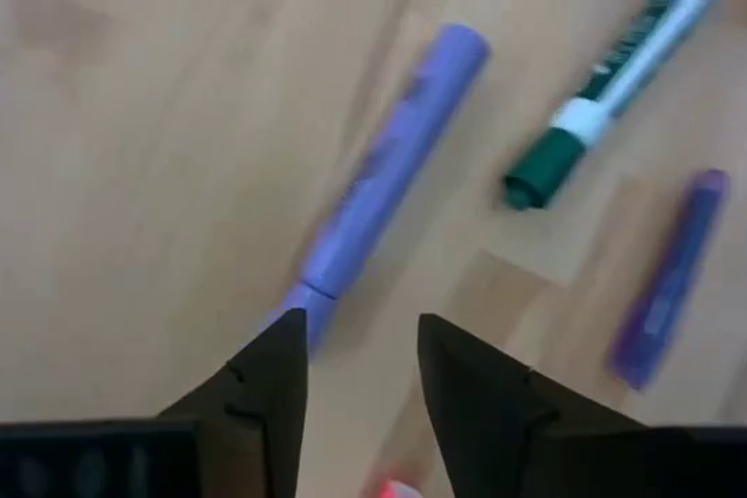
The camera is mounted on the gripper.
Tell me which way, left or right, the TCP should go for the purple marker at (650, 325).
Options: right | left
right
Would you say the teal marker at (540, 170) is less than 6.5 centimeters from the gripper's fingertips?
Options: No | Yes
No
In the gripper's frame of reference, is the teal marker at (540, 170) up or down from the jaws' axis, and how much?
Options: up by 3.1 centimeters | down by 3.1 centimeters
up by 3.1 centimeters
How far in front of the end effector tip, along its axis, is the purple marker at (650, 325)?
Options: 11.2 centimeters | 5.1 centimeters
5.1 centimeters
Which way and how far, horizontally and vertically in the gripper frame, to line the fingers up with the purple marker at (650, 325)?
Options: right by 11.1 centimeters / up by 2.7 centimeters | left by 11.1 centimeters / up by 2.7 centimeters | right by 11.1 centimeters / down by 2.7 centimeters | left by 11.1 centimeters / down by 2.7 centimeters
right by 11.1 centimeters / down by 2.7 centimeters
